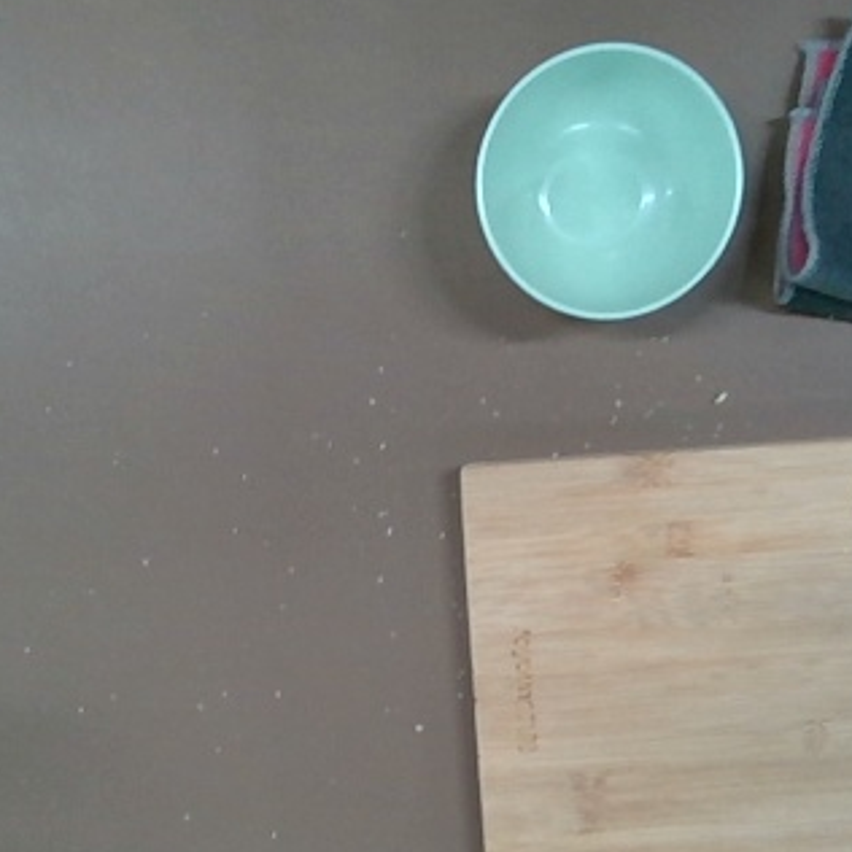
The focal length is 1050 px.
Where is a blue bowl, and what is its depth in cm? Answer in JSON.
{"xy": [613, 152], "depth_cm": 49.9}
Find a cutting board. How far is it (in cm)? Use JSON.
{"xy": [696, 707], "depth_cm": 55.2}
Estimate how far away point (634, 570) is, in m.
0.539
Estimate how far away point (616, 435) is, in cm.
54.1
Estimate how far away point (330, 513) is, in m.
0.551
